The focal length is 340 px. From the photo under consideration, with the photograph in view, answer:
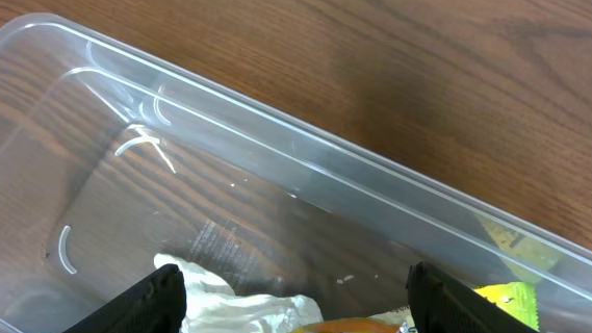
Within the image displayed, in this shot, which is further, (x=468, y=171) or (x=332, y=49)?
(x=332, y=49)

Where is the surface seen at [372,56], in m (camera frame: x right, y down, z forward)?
(0.061, -0.086, 0.265)

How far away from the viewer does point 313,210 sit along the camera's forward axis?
226 mm

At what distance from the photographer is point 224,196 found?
22.8 centimetres

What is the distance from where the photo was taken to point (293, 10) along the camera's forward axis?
0.28 metres

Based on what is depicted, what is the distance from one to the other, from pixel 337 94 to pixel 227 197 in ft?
0.37

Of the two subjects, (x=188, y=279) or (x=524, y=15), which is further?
(x=524, y=15)

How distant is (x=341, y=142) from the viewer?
0.14 metres

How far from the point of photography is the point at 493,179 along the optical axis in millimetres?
236

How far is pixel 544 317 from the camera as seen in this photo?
18.6 cm

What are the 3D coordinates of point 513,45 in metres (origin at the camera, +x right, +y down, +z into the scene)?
(0.174, -0.097, 0.268)

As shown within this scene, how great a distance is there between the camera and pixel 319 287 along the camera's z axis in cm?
21.2

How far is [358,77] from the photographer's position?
10.23 inches

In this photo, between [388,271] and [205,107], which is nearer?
[205,107]

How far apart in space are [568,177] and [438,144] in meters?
0.09

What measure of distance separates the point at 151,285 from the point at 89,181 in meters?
0.18

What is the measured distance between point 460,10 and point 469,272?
0.683 ft

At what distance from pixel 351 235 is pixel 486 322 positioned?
6.31 inches

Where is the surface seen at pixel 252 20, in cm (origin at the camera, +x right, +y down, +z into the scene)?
(-3.6, -12.0, 27.4)

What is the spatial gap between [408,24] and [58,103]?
0.28 metres

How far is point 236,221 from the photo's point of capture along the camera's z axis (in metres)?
0.22

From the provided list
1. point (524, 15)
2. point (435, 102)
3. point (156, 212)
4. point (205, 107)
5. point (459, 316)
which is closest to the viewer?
point (459, 316)

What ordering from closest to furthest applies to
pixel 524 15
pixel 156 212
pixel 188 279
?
pixel 188 279
pixel 156 212
pixel 524 15
